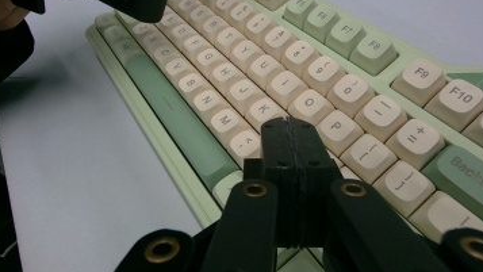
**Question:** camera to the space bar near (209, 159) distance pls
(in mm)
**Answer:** 146 mm.

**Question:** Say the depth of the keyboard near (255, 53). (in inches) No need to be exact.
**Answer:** 7 in.

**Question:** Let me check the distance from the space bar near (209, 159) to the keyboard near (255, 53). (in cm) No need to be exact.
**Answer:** 7 cm.

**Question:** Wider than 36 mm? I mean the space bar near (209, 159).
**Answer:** No.

